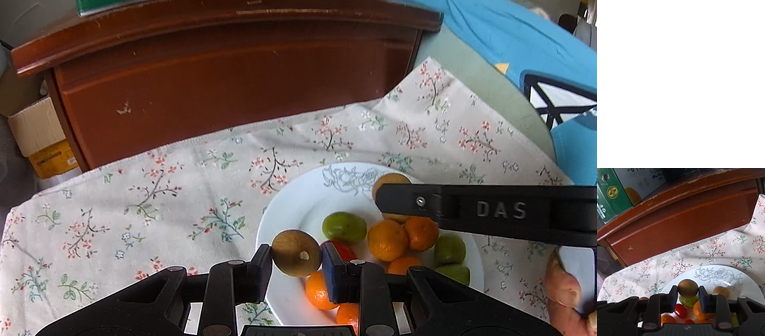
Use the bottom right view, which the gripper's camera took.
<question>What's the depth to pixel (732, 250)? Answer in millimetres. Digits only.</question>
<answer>269</answer>
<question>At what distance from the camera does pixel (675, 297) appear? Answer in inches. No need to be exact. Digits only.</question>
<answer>5</answer>
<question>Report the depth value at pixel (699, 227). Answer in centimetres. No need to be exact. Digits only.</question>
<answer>30</answer>
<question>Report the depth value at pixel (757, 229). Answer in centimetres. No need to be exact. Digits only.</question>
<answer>27</answer>
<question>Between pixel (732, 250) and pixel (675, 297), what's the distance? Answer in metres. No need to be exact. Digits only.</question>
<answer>0.20</answer>
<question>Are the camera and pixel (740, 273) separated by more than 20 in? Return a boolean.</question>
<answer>false</answer>
